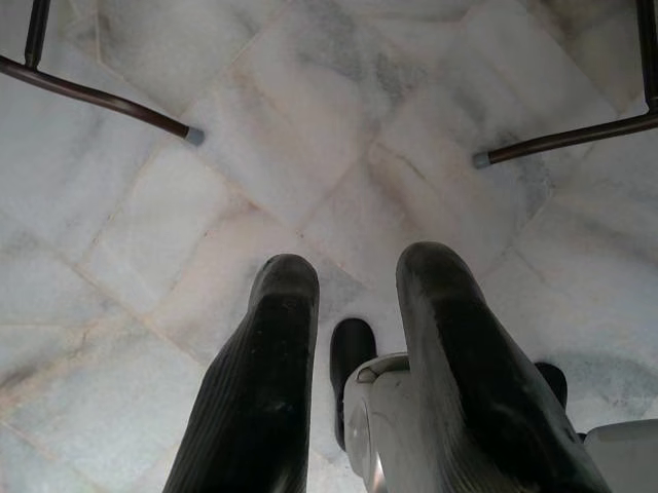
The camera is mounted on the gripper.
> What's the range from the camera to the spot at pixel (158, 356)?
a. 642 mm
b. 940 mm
a.
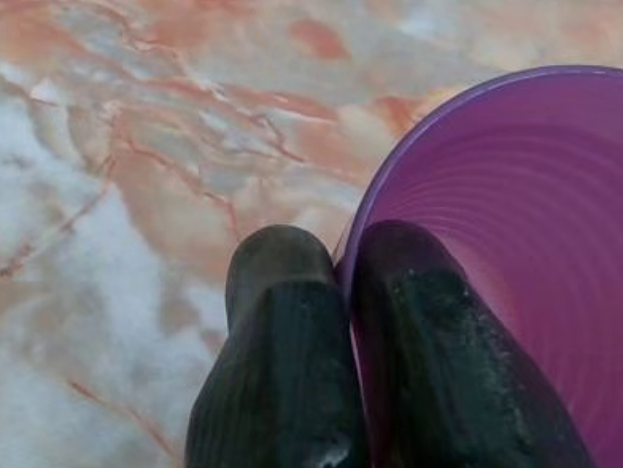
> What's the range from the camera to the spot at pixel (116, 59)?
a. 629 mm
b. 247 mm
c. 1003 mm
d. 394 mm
b.
